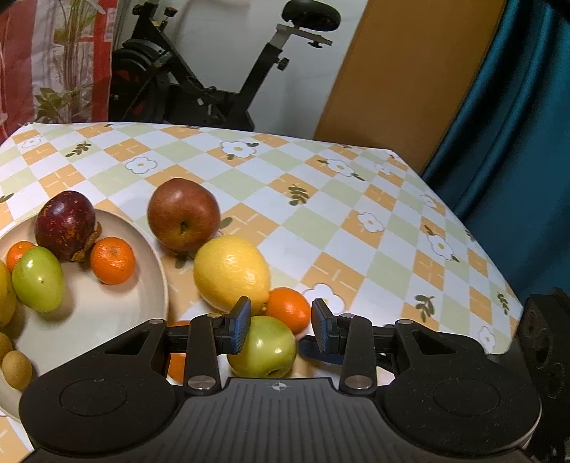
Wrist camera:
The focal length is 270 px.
Query: Distance of the surface at (x=99, y=128) from the lens, in cm? Use a full sentence.
Result: Relative to the camera, the surface at (x=99, y=128) sits at a depth of 34.9 cm.
Query: Distance of the surface at (x=426, y=284) from the lens, in cm? Use a full sentence.
Result: Relative to the camera, the surface at (x=426, y=284) sits at a depth of 30.0 cm.
Query: Distance of the surface at (x=90, y=279) from the lens, in cm? Use a full sentence.
Result: Relative to the camera, the surface at (x=90, y=279) sits at a depth of 17.8 cm.
Query: Distance of the surface at (x=147, y=39) from the lens, in cm? Use a full sentence.
Result: Relative to the camera, the surface at (x=147, y=39) sits at a depth of 75.6 cm.
